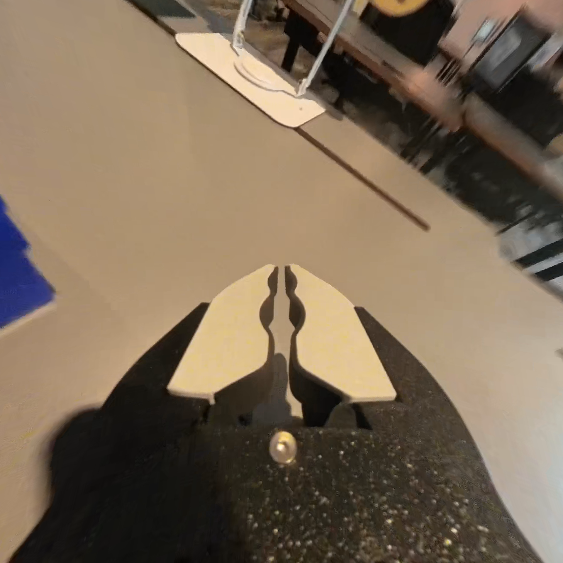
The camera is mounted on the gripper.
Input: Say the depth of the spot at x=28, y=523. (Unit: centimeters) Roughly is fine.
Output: Maybe 10 centimeters.
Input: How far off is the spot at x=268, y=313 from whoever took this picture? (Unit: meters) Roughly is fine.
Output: Roughly 0.10 meters.
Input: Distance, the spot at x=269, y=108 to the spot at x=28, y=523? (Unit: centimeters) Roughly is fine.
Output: My estimate is 46 centimeters.
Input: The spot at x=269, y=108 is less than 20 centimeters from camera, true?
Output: Nope
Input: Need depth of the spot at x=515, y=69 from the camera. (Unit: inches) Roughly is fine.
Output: Close to 58 inches.
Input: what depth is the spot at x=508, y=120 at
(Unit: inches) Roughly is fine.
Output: About 63 inches.
